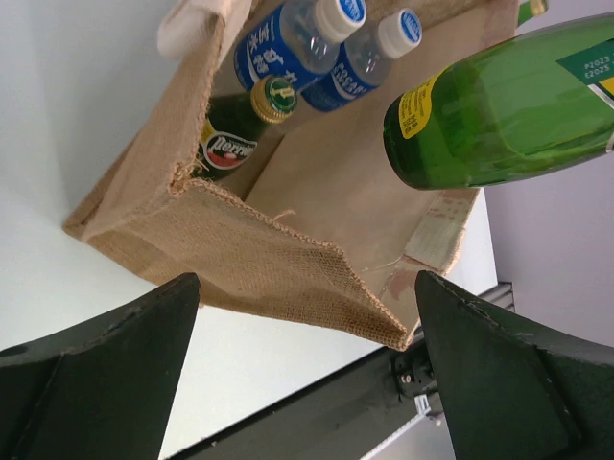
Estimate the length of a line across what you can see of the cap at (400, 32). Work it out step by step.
Real size: about 3.5 cm
Opposite edges: (380, 44), (419, 22)
Size in pixels = sqrt((419 - 380)^2 + (44 - 22)^2) = 45 px
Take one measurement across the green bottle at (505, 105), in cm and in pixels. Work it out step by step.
Real size: about 6.1 cm
Opposite edges: (490, 48), (524, 177)
Size in pixels = sqrt((524 - 490)^2 + (177 - 48)^2) = 133 px
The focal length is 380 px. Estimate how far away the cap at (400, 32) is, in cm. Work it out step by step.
Distance = focal length * real size / size in pixels = 380 * 3.5 / 45 = 29.6 cm
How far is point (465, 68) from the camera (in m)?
0.17
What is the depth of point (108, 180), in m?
0.34
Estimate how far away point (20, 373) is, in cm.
5.9
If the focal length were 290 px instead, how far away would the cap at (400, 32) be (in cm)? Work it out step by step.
Distance = focal length * real size / size in pixels = 290 * 3.5 / 45 = 22.6 cm
